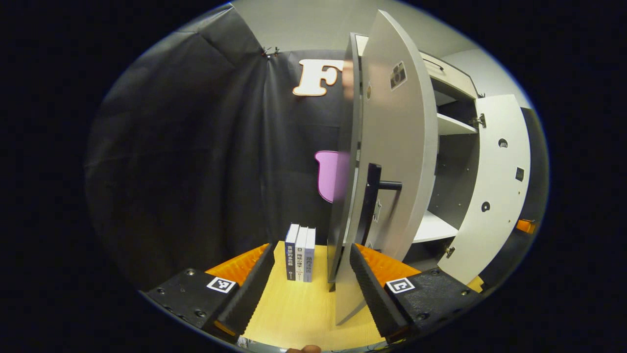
[request] Along the viewing direction, how far away is point x=425, y=225 (cm)?
[reply] 20.2 cm
[request] Quick one: depth of point x=274, y=68 (cm)?
[reply] 29.7 cm
[request] Tell me how far into the scene point x=213, y=114 sits, measured from the camera. Report lengths in cm.
[reply] 27.4 cm
